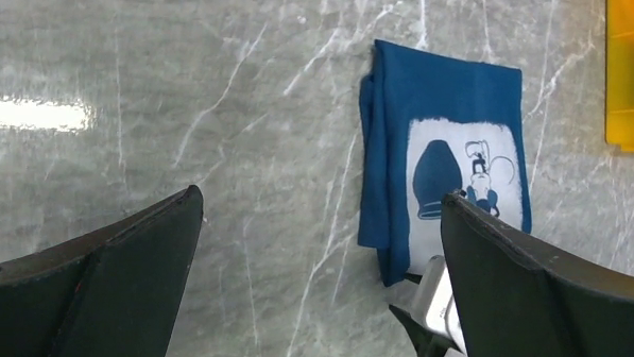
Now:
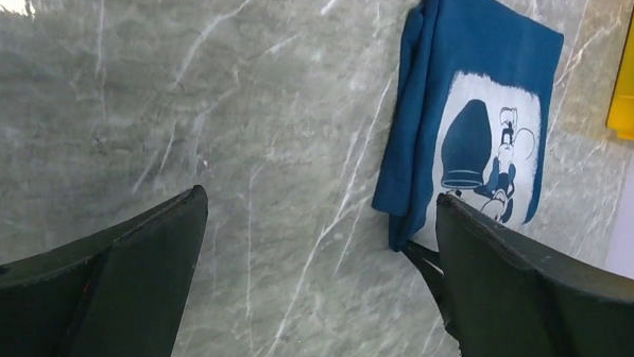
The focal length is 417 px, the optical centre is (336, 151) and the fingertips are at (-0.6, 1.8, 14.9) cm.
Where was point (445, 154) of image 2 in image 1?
[417, 190]
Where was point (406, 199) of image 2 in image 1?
[386, 233]
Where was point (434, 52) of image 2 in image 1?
[387, 108]
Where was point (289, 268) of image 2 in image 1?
[288, 300]
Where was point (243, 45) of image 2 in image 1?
[224, 128]
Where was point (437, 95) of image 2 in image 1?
[397, 142]
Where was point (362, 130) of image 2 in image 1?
[336, 179]
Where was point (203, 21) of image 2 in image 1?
[191, 117]
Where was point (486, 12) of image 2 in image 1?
[432, 66]
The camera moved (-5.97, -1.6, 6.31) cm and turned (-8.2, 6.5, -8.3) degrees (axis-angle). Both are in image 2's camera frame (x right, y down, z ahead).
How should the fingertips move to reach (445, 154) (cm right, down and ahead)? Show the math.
Match in image 1: (417, 190)
Lens distortion: small
With the camera's turn undone = (417, 190) rotated by (8.2, -6.5, 8.3) degrees = (367, 138)
Parallax in x = 367 - 445 = -78 px
Pixels from centre = 367 - 336 = 31 px
Depth = (focal length · move right - pixels from centre · move ahead) / parallax = (417 · (-5.97) - 31 · 6.31) / (-78) = (-2489.49 - 195.61) / (-78) = -2685.1 / (-78) = 34.4 cm
Right of the camera = (x - centre x) · depth / focal length = (445 - 336) · 34.4 / 417 = 9.0 cm
Down from the camera = (y - centre y) · depth / focal length = (154 - 151) · 34.4 / 417 = 0.2 cm
From the fingertips = (right, down, depth) - fingertips = (9.0, 0.2, 34.4) - (-0.6, 1.8, 14.9) = (9.6, -1.6, 19.5) cm
Between the fingers? no
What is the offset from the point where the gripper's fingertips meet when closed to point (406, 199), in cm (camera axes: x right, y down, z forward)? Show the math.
Match in image 1: (386, 233)
Lens distortion: small
With the camera's turn undone = (386, 233) rotated by (8.2, -6.5, 8.3) degrees = (330, 175)
Parallax in x = 330 - 406 = -76 px
Pixels from centre = 330 - 336 = -6 px
Depth = (focal length · move right - pixels from centre · move ahead) / parallax = (417 · (-5.97) - (-6) · 6.31) / (-76) = (-2489.49 - (-37.86)) / (-76) = -2451.63 / (-76) = 32.3 cm
Right of the camera = (x - centre x) · depth / focal length = (406 - 336) · 32.3 / 417 = 5.4 cm
Down from the camera = (y - centre y) · depth / focal length = (199 - 151) · 32.3 / 417 = 3.7 cm
From the fingertips = (right, down, depth) - fingertips = (5.4, 3.7, 32.3) - (-0.6, 1.8, 14.9) = (6.0, 1.9, 17.4) cm
Between the fingers? no
